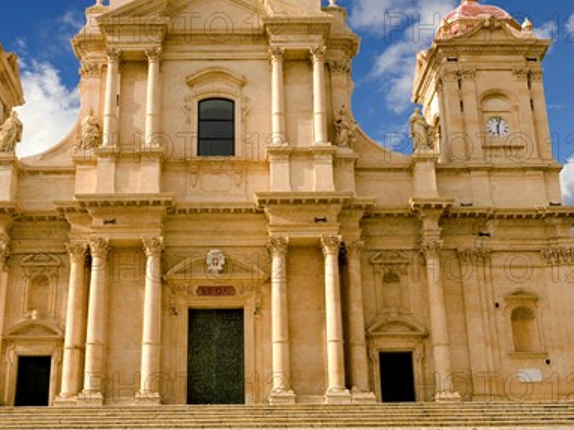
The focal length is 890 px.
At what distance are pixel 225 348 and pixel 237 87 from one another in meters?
8.56

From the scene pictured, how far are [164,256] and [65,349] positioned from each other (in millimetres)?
3975

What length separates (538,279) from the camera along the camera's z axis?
93.6 feet

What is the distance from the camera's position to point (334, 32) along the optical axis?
100ft

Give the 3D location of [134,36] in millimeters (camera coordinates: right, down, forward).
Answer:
(-5008, -5850, 28923)

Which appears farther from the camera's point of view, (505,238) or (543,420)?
(505,238)

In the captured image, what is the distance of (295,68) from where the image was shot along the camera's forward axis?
1162 inches

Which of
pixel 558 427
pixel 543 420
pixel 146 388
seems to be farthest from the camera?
pixel 146 388

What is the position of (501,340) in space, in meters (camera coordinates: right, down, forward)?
(6.51, 3.83, 27.83)

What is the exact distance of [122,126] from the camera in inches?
1118

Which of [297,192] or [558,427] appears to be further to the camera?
[297,192]

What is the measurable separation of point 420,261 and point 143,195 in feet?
28.8

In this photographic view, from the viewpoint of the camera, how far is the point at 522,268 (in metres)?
28.6

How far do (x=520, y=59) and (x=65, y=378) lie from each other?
18.5 m

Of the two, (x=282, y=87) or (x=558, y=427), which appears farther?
(x=282, y=87)

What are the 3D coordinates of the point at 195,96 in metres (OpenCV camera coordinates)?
(-3.00, -3.89, 29.16)

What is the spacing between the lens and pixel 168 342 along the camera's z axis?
86.9 ft

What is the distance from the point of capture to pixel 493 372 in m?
27.3

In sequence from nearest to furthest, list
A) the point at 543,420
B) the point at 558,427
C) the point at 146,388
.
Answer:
the point at 558,427, the point at 543,420, the point at 146,388

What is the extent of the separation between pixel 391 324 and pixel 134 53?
39.2 ft

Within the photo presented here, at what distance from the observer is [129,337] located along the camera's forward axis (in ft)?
86.4

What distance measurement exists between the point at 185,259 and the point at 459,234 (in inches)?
342

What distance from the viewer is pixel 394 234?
28204 mm
